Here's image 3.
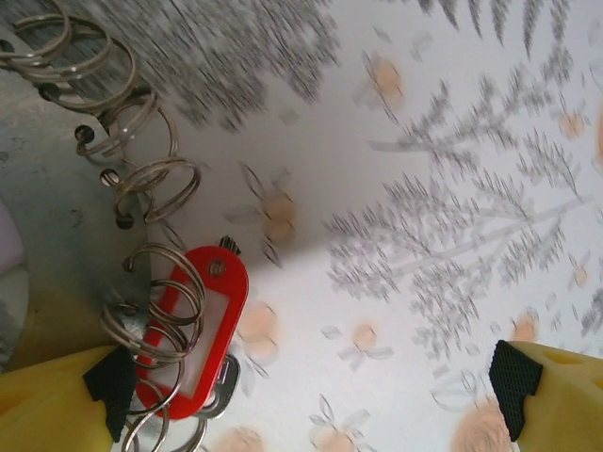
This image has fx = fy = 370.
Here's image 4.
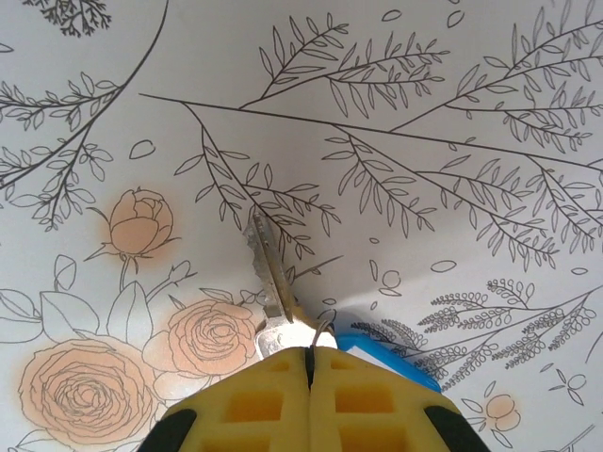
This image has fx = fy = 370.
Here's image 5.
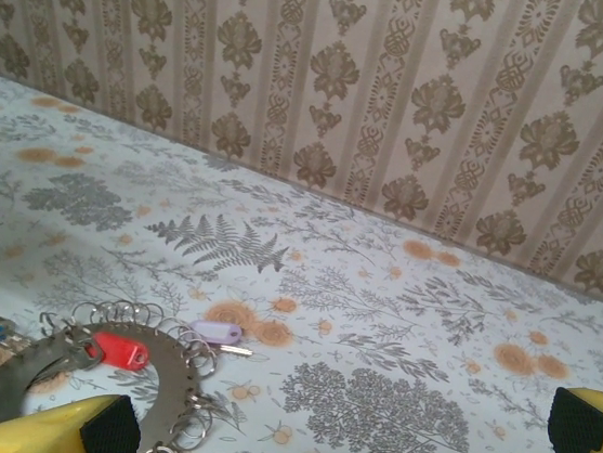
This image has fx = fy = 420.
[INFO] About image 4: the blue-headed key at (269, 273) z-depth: 4.2in
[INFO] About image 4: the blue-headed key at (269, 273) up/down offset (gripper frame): 0.6in up
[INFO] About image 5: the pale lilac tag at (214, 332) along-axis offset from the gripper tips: 9.0in
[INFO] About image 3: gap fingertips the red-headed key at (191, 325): 1.4in
